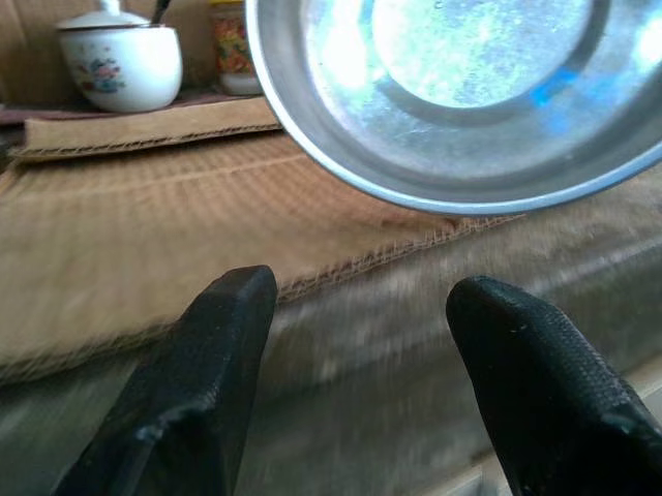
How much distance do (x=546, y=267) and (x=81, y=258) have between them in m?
0.165

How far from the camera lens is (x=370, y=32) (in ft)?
0.508

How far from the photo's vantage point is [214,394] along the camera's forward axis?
0.192 feet

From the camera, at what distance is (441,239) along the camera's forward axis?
0.491ft

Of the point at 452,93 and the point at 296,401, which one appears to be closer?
the point at 296,401

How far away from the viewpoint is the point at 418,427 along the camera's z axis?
0.141 m

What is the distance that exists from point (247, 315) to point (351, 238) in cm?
7.7

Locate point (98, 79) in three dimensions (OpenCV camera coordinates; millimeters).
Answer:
(-237, -170, 419)

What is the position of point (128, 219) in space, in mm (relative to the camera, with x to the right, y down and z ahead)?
(-91, -13, 184)

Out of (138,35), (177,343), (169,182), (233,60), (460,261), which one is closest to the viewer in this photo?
(177,343)

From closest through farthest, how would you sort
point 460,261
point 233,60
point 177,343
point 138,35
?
1. point 177,343
2. point 460,261
3. point 138,35
4. point 233,60

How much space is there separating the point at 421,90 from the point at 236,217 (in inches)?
3.55

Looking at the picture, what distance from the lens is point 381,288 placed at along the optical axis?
0.135 meters

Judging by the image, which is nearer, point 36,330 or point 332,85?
point 36,330

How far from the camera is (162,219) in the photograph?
0.182 m

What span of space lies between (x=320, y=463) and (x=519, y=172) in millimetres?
115

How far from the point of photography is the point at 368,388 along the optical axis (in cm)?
12.1

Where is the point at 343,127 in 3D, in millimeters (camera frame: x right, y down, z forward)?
(3, -46, 159)

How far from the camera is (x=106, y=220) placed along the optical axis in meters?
0.184

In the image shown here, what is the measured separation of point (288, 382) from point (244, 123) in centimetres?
27.0

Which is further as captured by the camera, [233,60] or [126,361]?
[233,60]

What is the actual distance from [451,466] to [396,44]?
163 mm

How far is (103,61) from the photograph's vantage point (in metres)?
0.410
